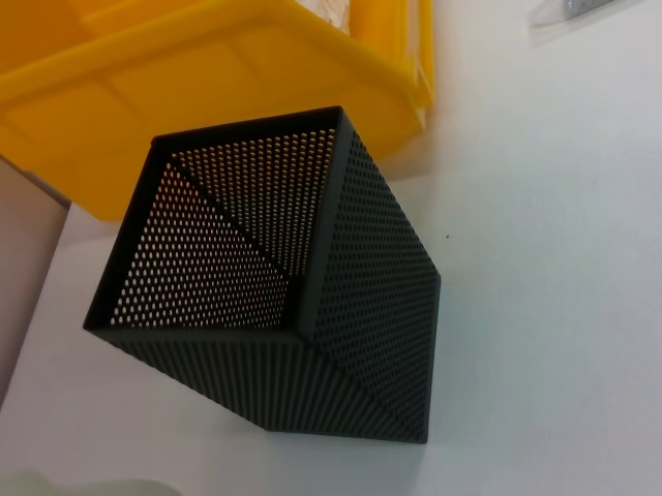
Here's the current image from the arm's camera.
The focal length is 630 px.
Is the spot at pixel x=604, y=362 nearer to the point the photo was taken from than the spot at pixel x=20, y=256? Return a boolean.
True
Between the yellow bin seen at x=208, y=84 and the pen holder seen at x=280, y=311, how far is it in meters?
~0.101 m
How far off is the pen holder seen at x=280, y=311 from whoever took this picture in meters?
Maybe 0.278 m.
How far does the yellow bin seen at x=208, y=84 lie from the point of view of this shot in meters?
Close to 0.260 m.
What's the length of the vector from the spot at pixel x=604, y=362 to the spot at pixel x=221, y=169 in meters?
approx 0.151 m
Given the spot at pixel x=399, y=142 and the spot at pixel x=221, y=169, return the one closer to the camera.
The spot at pixel x=221, y=169 is the nearer one.
